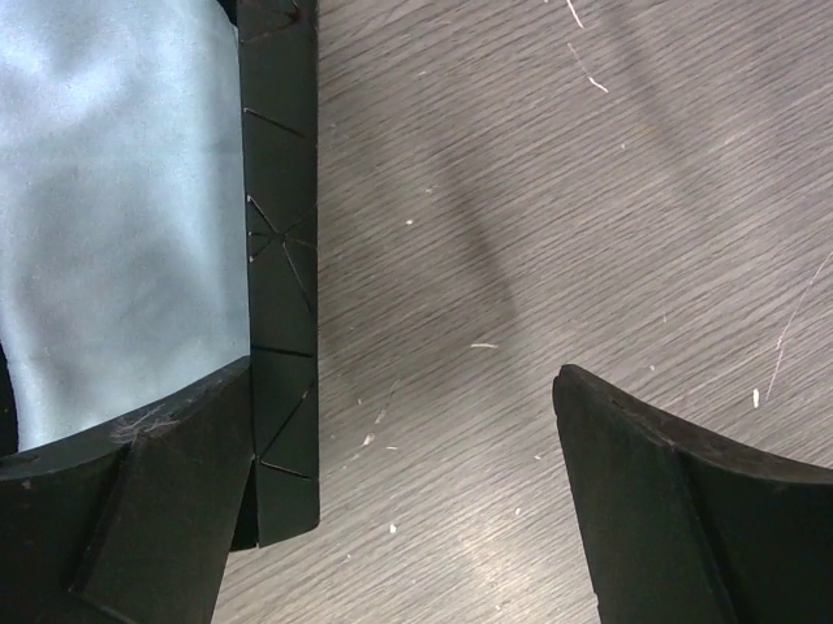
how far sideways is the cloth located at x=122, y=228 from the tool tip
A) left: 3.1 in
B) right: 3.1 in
A)
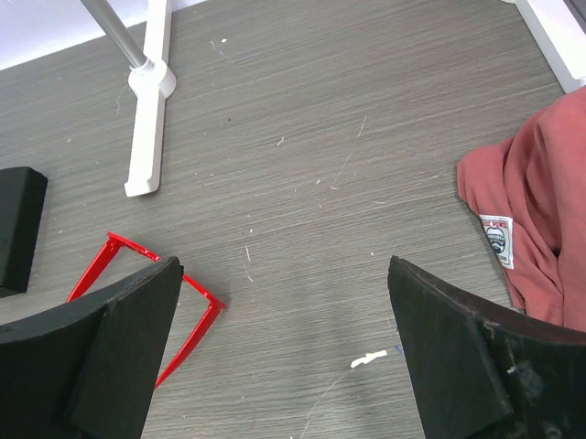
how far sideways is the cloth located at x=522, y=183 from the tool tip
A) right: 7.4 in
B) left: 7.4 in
A)
